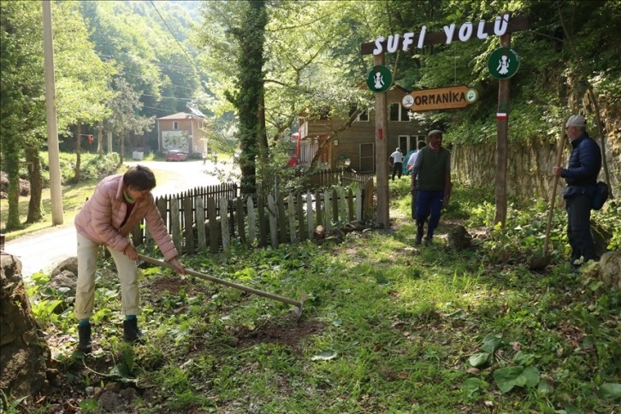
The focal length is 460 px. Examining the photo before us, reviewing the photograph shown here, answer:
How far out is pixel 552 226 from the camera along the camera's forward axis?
270 inches

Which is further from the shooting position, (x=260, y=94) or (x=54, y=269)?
(x=260, y=94)

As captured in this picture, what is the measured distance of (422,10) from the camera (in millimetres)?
19391

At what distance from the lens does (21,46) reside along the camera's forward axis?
17562 mm

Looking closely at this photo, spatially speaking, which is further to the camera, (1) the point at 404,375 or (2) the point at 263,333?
(2) the point at 263,333

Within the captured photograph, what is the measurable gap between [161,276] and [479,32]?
6074 mm

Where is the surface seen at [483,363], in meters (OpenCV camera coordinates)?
(1.33, 1.20, 3.49)

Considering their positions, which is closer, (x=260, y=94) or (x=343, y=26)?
(x=260, y=94)

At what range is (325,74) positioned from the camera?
23.8m

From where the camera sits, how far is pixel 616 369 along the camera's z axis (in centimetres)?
319

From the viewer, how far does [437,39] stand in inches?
307

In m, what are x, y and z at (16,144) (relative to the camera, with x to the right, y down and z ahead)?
(-11.46, -2.42, 17.77)

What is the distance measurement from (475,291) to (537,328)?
1.16 meters

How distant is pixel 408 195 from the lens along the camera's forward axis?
1345 cm

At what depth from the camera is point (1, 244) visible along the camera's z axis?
4164 millimetres

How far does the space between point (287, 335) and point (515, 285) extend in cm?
257

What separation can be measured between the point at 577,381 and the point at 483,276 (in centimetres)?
229

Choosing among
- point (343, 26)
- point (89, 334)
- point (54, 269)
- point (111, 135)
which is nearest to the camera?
point (89, 334)

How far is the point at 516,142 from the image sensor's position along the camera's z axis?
34.0 ft

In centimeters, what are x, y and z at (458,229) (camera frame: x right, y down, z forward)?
(218, 33, 670)

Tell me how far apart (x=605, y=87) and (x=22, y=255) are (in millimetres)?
13680

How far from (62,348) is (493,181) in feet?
35.2

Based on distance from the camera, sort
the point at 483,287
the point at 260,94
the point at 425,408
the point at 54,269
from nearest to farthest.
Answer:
1. the point at 425,408
2. the point at 483,287
3. the point at 54,269
4. the point at 260,94
